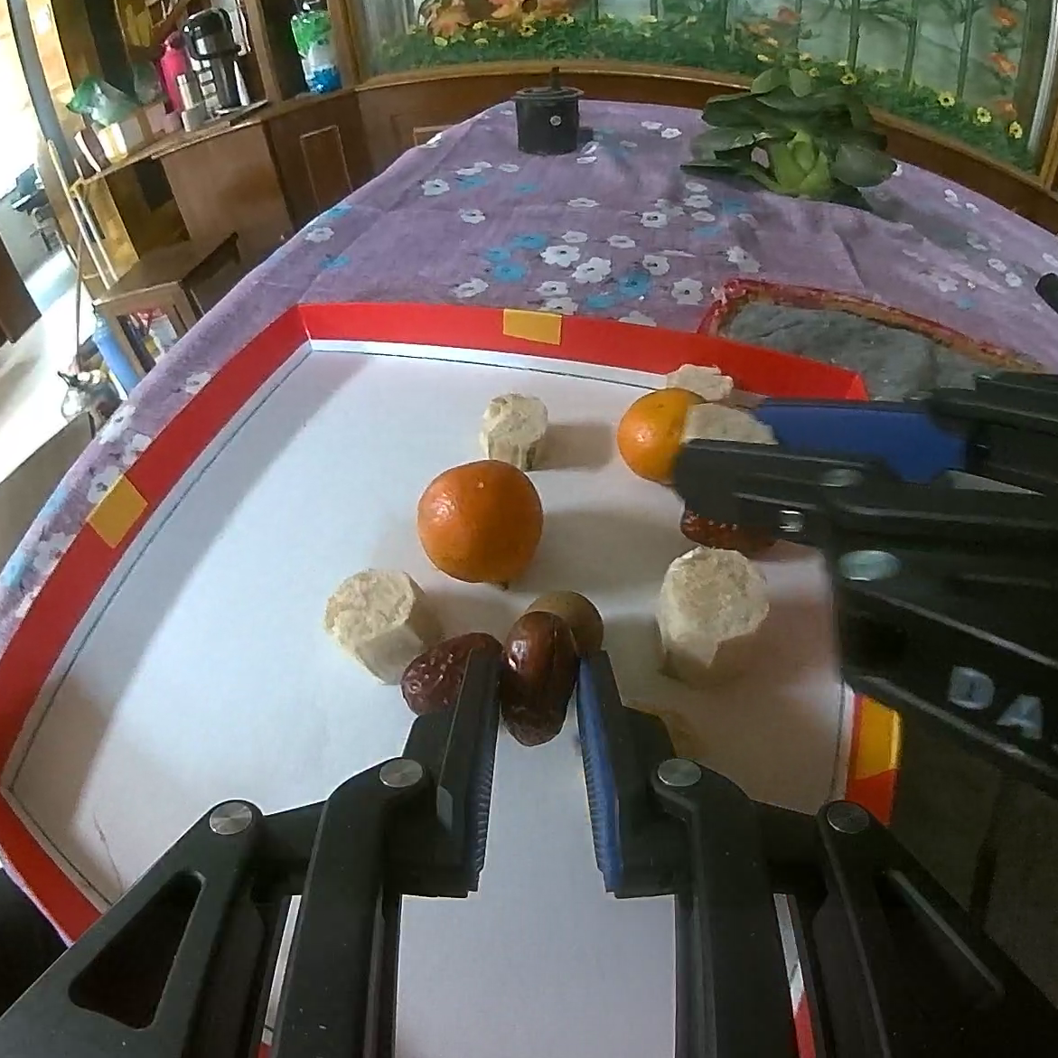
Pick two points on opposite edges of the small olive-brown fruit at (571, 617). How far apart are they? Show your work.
Real span ≈ 1.8 cm
Edges: (543, 595), (602, 642)
Apparent span = sqrt((602 - 543)^2 + (642 - 595)^2) = 75 px
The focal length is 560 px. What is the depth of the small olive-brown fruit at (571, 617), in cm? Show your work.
Depth = focal length * real span / apparent span = 560 * 1.8 / 75 = 13.4 cm
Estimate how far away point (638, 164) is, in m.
0.400
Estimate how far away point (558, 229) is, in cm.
32.3
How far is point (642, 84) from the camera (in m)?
0.917
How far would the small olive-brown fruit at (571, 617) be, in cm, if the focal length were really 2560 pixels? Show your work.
Depth = focal length * real span / apparent span = 2560 * 1.8 / 75 = 61.4 cm
